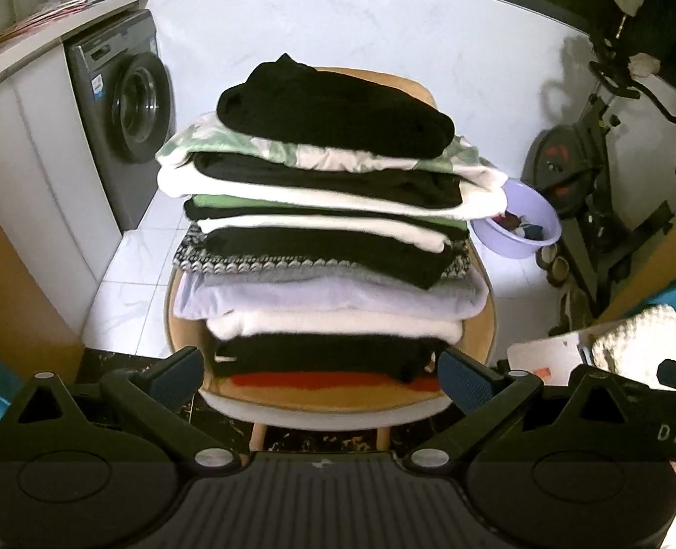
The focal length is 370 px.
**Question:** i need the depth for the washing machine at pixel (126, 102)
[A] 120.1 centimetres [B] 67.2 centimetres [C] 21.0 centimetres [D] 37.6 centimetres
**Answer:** A

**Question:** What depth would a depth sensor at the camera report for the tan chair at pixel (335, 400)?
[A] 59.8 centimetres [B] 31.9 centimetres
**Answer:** A

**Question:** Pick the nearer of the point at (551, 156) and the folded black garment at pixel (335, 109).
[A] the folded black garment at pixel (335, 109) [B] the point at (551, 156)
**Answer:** A

